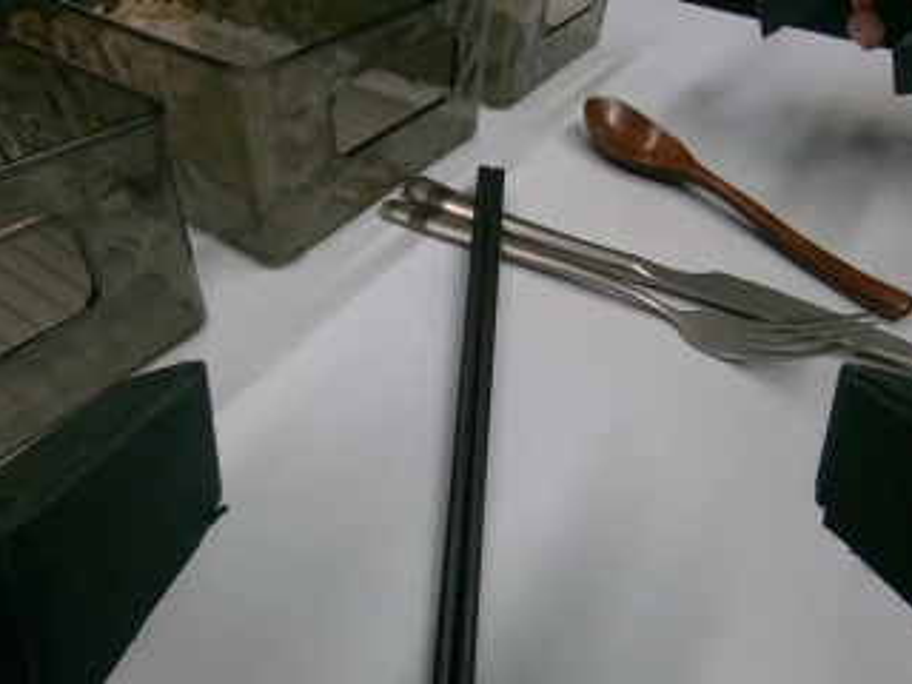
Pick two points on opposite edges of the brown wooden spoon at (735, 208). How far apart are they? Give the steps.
True size: about 17.4 cm
Edges: (585, 109), (898, 317)
Size in pixels = sqrt((898 - 585)^2 + (317 - 109)^2) = 376 px
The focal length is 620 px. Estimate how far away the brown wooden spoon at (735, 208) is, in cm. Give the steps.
Distance = focal length * true size / size in pixels = 620 * 17.4 / 376 = 28.7 cm
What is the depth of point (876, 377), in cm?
7.7
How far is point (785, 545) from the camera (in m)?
0.175
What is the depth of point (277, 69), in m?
0.190
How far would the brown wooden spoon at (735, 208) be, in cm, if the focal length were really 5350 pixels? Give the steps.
Distance = focal length * true size / size in pixels = 5350 * 17.4 / 376 = 247.6 cm
